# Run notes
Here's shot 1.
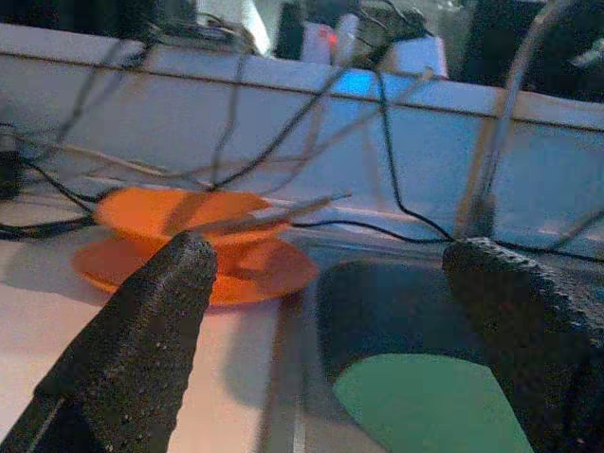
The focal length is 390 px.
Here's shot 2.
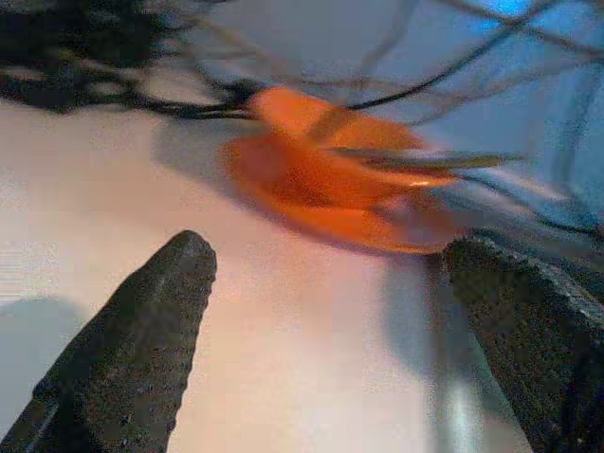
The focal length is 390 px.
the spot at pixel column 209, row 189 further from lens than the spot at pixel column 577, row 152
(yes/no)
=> No
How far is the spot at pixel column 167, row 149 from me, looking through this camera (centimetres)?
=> 33.0 centimeters
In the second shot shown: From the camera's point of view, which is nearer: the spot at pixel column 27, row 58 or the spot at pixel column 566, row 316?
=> The spot at pixel column 566, row 316
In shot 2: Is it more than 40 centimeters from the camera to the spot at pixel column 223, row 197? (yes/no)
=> No
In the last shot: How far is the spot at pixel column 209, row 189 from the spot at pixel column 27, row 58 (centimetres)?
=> 18.5 centimeters
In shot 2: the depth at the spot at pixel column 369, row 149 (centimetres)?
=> 37.9 centimeters
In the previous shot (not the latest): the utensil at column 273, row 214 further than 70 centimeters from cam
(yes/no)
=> No
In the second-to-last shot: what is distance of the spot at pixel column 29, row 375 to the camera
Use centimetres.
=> 22.7 centimeters
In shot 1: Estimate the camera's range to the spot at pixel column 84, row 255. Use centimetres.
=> 36.0 centimeters
